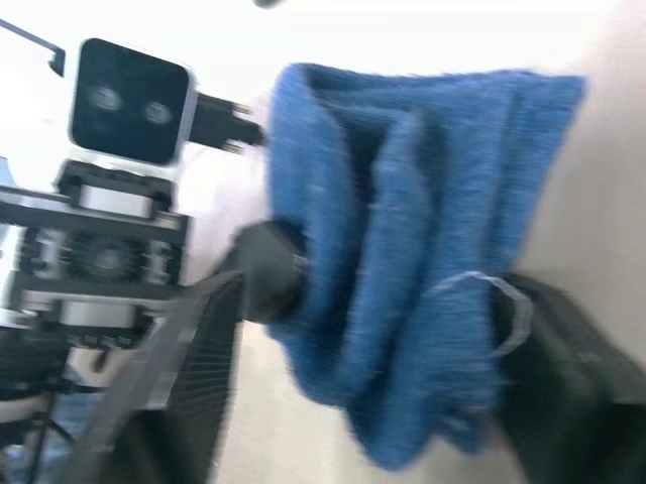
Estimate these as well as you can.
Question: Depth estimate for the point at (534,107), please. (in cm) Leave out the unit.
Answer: 8.8

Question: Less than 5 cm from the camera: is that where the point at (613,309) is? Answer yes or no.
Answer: no

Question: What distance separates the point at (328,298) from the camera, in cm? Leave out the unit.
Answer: 9.4

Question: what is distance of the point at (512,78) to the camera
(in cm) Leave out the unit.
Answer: 9.0

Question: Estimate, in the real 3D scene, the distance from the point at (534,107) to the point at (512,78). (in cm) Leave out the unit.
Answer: 0.9

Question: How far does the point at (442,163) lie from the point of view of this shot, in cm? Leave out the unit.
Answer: 8.9

